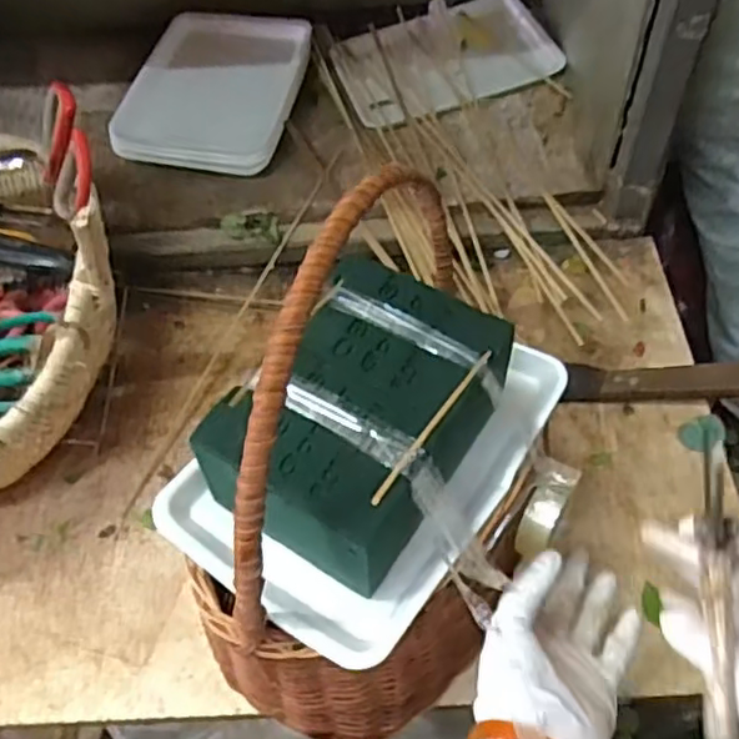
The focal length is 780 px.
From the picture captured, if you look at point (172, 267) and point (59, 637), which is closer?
point (59, 637)

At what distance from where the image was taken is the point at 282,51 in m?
0.880

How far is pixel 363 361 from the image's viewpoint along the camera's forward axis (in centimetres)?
42.3

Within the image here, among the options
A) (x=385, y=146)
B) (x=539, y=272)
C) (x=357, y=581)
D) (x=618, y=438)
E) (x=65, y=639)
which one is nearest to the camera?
(x=357, y=581)

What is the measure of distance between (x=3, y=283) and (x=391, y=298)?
0.435 m

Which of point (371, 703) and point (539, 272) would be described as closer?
point (371, 703)

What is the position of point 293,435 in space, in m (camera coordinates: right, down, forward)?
(-0.039, 0.034, 0.397)

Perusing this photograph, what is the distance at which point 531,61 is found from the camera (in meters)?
0.875

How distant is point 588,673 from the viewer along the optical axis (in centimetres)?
45.8

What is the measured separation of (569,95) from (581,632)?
582 mm

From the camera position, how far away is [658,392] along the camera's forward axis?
2.108ft

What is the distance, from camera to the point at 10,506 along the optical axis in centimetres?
62.2

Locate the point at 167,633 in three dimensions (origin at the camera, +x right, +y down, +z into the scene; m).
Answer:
(-0.146, 0.192, 0.563)

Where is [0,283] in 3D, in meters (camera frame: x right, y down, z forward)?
(-0.340, -0.079, 0.715)

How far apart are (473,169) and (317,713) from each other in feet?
1.751

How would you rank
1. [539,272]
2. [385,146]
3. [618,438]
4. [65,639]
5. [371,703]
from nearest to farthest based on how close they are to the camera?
1. [371,703]
2. [65,639]
3. [618,438]
4. [539,272]
5. [385,146]

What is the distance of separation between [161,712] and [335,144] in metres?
0.573

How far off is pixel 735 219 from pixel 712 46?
7.93 inches

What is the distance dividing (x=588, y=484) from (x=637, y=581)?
83mm

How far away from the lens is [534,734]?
0.399 meters

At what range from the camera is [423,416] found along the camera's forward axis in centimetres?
40.4

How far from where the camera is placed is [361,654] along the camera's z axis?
15.43 inches

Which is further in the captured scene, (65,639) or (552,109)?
(552,109)
